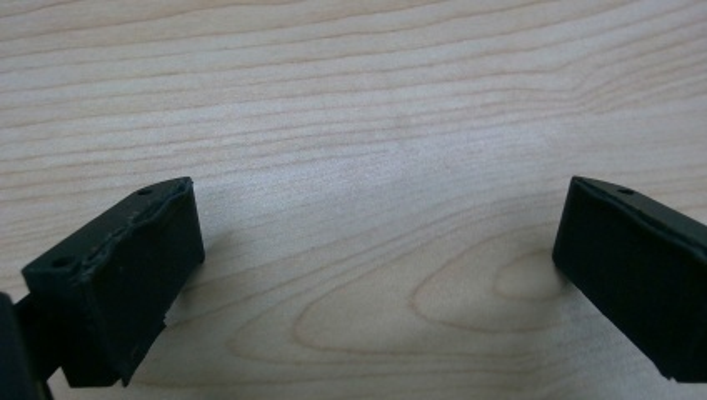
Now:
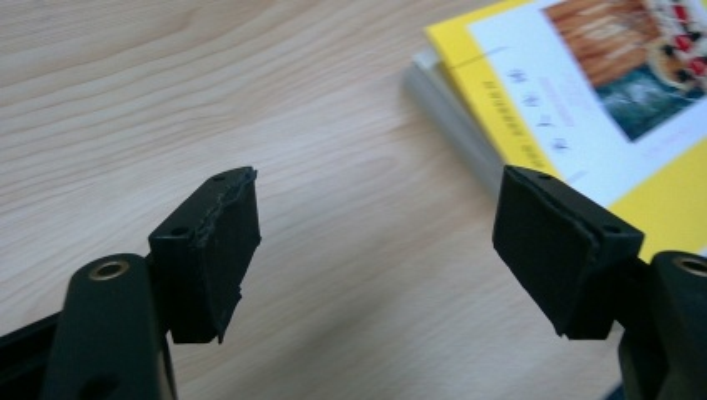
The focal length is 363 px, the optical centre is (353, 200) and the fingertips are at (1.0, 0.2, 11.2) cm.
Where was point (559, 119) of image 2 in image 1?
out of view
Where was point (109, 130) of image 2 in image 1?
[400, 84]
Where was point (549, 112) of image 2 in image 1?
out of view
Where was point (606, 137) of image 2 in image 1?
out of view
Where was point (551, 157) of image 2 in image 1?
out of view
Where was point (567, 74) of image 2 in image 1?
out of view
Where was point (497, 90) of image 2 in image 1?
out of view
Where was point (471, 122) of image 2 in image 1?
out of view
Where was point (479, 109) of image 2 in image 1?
out of view
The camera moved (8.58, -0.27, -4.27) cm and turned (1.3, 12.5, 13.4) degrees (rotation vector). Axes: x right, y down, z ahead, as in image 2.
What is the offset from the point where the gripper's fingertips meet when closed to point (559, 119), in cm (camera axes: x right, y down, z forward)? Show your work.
Match in image 1: out of view, so can't triangulate
Depth ≈ 16.6 cm
Right of the camera = (x − centre x) × depth ÷ focal length = (559 − 353) × 16.6 ÷ 363 = 9.4 cm
Down from the camera = (y − centre y) × depth ÷ focal length = (119 − 200) × 16.6 ÷ 363 = -3.7 cm
Offset = (right, down, depth) − fingertips = (9.4, -3.7, 16.6) − (1.0, 0.2, 11.2) = (8.4, -3.9, 5.4) cm
Would the fingertips close on that exact spot? no
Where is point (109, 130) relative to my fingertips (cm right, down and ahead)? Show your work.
Match in image 1: (400, 84)
Lens distortion: small
With the camera's turn undone = (400, 84) rotated by (-1.3, -12.5, -13.4) degrees = (294, 94)
Shift in x = 294 − 109 = 185 px
Pixels from centre = 294 − 353 = -59 px
Depth = (focal length × move right − pixels from centre × move ahead) ÷ shift = (363 × 8.58 − (-59) × (-4.27)) ÷ 185 = (3114.54 − 251.93) ÷ 185 = 2862.61 ÷ 185 = 15.5 cm
Right of the camera ≈ -10.6 cm
Down from the camera ≈ -3.0 cm
Offset = (right, down, depth) − fingertips = (-10.6, -3.0, 15.5) − (1.0, 0.2, 11.2) = (-11.6, -3.2, 4.3) cm
Would the fingertips close on that exact spot? no
